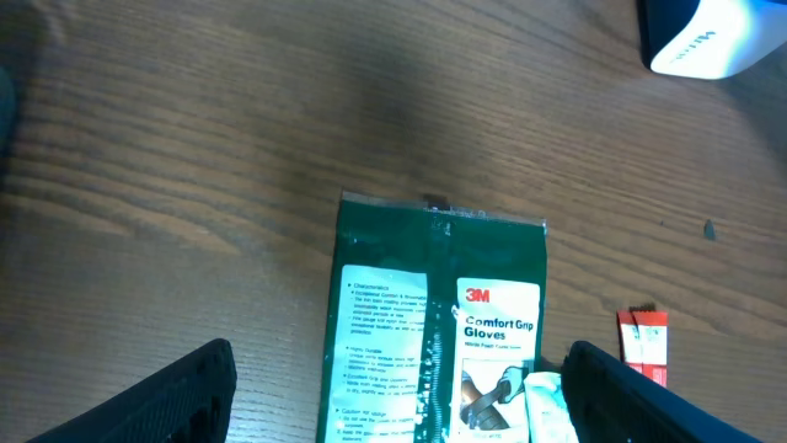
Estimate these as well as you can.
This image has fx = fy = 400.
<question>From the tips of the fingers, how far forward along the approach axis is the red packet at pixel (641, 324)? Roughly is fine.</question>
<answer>14 cm more.</answer>
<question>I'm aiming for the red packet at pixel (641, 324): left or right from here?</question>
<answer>I'm going with right.</answer>
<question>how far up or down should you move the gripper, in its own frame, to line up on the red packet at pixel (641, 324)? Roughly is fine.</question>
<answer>It's 11 cm down in the gripper's frame.</answer>
